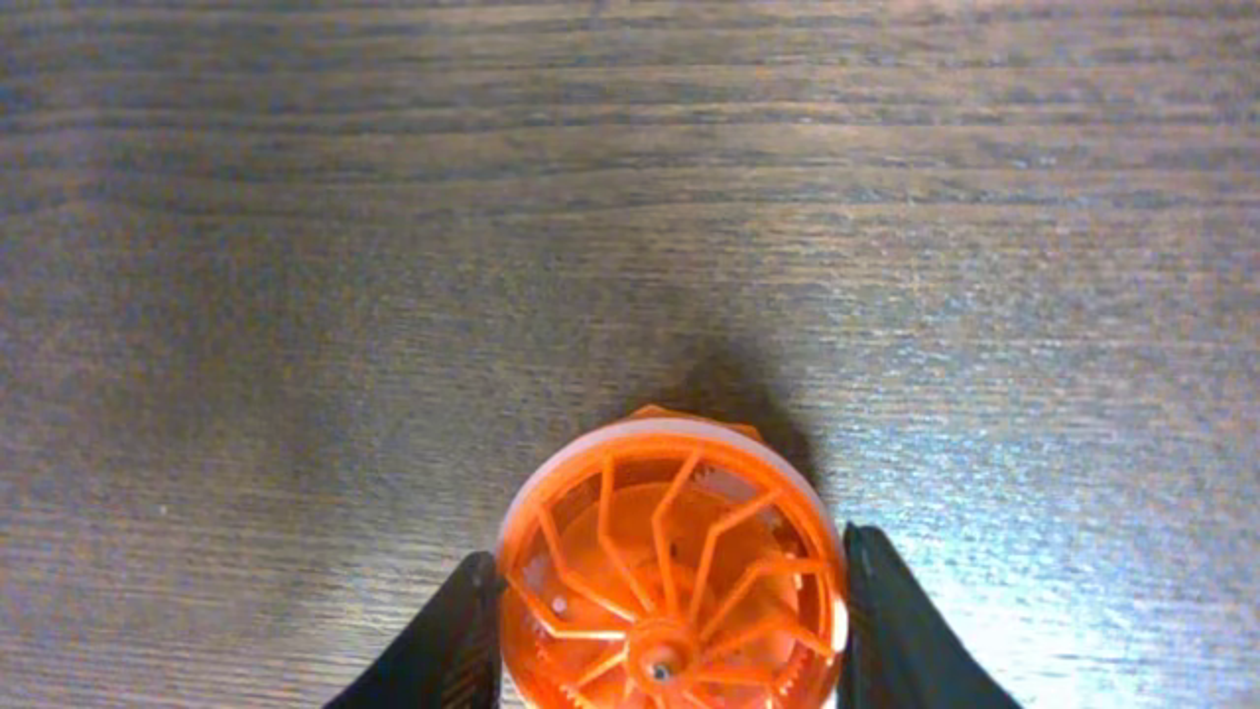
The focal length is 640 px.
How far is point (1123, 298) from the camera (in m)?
0.101
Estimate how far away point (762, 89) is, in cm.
10.5
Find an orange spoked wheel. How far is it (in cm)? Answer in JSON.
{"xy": [672, 562], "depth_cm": 8.3}
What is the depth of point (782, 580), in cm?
8.4
